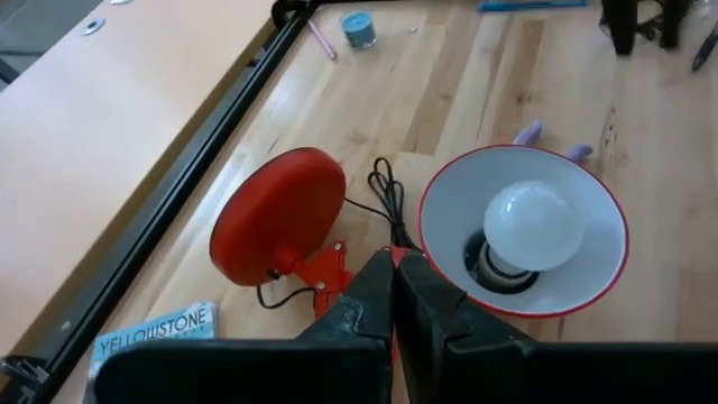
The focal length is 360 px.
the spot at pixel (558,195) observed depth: 23.4cm
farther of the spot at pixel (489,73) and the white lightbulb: the spot at pixel (489,73)
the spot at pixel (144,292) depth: 45.5cm
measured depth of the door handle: door handle not found
